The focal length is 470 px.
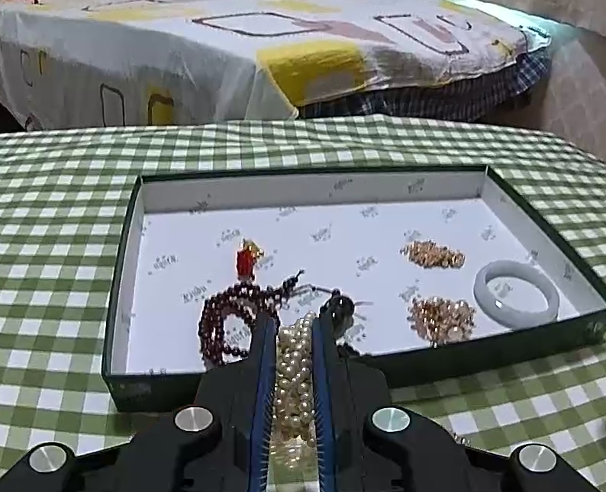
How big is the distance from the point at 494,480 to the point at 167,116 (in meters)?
0.783

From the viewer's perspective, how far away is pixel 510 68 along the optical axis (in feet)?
4.431

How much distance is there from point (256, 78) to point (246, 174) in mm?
269

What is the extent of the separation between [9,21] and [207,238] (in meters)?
1.430

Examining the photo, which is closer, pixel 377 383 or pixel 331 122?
pixel 377 383

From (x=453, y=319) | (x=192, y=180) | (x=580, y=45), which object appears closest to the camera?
(x=453, y=319)

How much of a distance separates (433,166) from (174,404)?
31.6 cm

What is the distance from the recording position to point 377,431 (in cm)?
7.5

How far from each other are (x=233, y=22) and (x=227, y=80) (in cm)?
26.0

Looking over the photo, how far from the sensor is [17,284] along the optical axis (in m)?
0.305

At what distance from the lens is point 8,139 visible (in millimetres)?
562

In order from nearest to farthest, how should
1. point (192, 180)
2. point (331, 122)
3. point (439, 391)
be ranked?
point (439, 391), point (192, 180), point (331, 122)

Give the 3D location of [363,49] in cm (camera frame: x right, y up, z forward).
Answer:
(10.4, 33.1, 74.3)

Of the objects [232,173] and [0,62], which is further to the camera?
[0,62]

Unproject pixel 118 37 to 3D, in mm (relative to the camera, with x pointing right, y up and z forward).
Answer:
(-356, 397, 792)

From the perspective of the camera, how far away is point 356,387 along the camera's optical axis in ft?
0.297

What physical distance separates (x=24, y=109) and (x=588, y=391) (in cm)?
157.5

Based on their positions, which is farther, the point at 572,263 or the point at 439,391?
the point at 572,263

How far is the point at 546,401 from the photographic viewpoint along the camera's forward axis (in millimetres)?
255

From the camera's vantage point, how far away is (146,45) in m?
0.737

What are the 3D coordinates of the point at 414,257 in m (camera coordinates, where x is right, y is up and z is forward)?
(0.088, -0.010, 0.365)

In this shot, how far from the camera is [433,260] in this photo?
1.180 ft

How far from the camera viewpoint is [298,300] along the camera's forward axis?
0.319 m
